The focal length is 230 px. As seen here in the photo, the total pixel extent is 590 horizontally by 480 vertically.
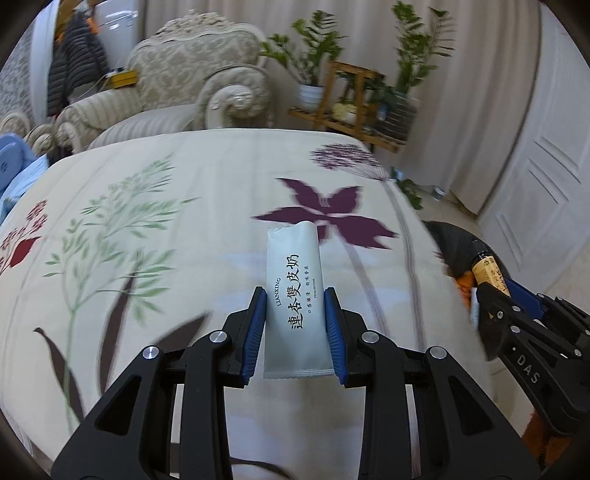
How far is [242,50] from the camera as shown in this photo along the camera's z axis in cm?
108.4

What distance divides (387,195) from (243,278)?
201 millimetres

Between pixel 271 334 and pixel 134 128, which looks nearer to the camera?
pixel 271 334

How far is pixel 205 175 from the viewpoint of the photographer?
0.864 feet

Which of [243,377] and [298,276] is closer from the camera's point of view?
[243,377]

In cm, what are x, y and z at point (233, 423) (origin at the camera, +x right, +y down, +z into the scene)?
(-3.6, 10.6, 9.5)

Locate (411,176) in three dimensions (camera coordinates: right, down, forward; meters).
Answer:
(0.869, -0.462, 1.506)

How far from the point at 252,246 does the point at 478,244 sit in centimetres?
19.8

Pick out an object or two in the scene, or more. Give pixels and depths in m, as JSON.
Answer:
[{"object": "pale green sachet", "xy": [293, 295], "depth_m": 0.115}, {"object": "ornate beige armchair", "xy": [177, 89], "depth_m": 1.131}, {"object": "flowered tablecloth", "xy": [148, 229], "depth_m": 0.191}]

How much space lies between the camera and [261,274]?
0.17 m

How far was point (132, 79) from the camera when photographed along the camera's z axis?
0.98 meters

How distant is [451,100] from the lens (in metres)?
1.02

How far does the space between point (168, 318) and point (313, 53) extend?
46.71 inches

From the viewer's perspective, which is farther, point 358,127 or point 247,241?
point 358,127

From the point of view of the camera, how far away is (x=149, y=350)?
0.198 ft

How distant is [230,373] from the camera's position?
61 millimetres

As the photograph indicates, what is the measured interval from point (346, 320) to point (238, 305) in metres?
0.09

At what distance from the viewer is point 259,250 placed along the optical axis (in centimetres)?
18.8
